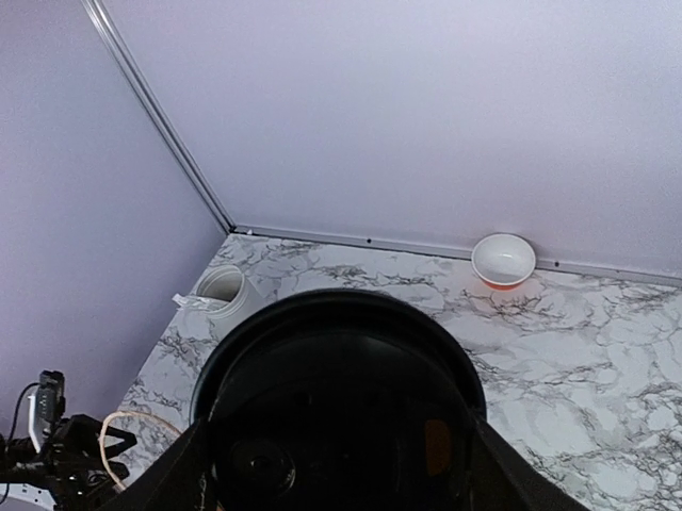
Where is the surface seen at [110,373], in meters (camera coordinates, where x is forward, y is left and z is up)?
(0.741, 0.533, -0.290)

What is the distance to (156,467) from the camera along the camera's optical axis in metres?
0.065

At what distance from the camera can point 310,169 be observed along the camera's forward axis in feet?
2.451

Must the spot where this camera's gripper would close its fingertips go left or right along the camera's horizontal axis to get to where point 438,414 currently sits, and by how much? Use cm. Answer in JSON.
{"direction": "right", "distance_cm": 2.9}

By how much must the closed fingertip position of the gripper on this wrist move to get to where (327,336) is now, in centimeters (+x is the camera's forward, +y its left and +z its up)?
(0.7, 0.2, 2.8)

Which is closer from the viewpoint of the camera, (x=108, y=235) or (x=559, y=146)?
(x=559, y=146)

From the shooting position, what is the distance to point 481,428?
0.083 m

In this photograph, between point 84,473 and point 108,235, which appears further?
point 108,235

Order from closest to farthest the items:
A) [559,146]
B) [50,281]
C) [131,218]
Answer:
[559,146] < [50,281] < [131,218]

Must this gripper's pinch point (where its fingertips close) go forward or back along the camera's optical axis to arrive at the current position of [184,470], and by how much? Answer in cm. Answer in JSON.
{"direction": "back", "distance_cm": 2.0}

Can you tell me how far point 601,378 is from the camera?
0.451 m

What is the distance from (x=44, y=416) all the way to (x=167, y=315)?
624 mm

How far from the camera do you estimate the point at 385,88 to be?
535 millimetres

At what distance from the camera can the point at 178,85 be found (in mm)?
700

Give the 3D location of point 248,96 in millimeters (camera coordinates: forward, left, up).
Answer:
(657, 161, 302)

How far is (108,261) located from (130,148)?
10.55 inches

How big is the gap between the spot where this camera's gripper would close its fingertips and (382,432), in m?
0.013

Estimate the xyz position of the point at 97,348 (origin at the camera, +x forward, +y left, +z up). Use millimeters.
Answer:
(713, 543, -223)

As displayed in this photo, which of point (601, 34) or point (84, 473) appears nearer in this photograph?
point (84, 473)

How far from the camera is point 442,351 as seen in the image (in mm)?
105

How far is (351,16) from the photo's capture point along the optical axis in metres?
0.458

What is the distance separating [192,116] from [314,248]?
1.386 ft

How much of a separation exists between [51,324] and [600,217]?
108.2 centimetres

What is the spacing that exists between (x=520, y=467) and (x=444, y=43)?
1.688 feet

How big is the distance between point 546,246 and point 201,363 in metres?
0.735

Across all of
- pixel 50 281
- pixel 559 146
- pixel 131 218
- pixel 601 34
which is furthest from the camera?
pixel 131 218

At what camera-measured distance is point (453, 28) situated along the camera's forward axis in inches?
16.24
